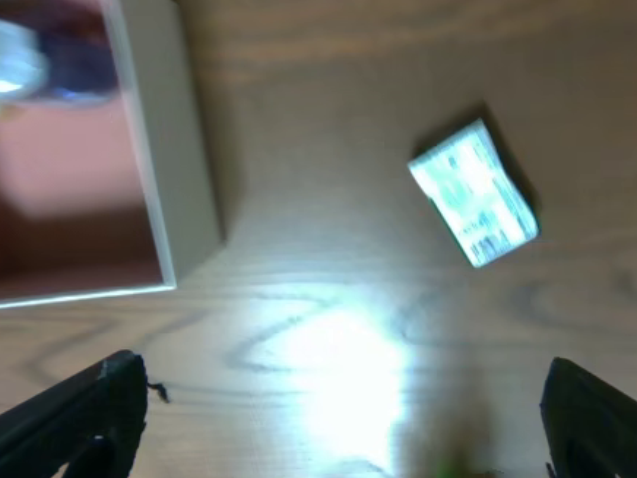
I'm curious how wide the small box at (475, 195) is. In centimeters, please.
5.1
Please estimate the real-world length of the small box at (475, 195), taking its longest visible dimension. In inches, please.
3.5
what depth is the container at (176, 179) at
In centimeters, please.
30.9
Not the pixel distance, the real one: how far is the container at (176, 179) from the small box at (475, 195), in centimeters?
19.9
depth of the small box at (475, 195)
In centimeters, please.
31.9
